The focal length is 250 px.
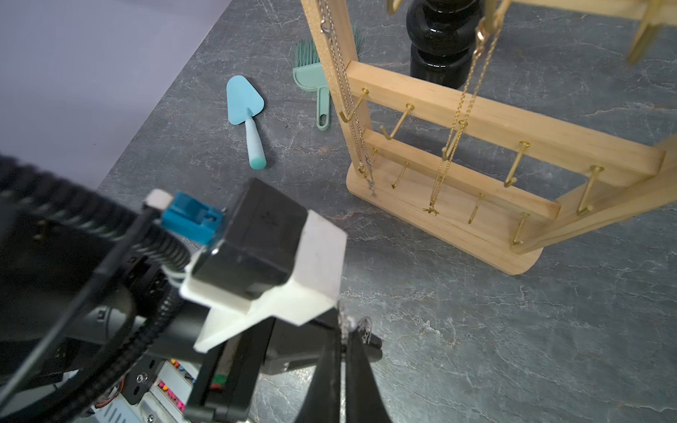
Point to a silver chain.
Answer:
(344, 86)

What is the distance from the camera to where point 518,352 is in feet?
0.89

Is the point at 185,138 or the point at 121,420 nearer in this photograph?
the point at 121,420

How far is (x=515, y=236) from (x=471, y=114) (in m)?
0.19

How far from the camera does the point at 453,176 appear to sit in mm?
247

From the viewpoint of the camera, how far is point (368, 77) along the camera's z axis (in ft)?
0.63

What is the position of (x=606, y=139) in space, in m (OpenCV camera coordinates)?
(0.154, -0.039, 0.141)

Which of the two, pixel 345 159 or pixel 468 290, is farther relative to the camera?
pixel 345 159

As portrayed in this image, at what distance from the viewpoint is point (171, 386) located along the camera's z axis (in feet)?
1.13

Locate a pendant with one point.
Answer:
(431,210)

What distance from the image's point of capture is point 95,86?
0.47 metres

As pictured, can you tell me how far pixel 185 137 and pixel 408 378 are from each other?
53.1 cm

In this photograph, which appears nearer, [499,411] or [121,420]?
[499,411]

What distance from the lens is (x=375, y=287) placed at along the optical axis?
32.3 cm

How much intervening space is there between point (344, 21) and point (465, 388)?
1.126ft

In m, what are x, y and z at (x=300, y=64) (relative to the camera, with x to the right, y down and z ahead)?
(-0.071, -0.258, 0.461)

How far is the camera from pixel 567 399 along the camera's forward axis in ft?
0.82

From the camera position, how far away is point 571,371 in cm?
25.6

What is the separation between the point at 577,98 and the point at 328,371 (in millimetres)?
458
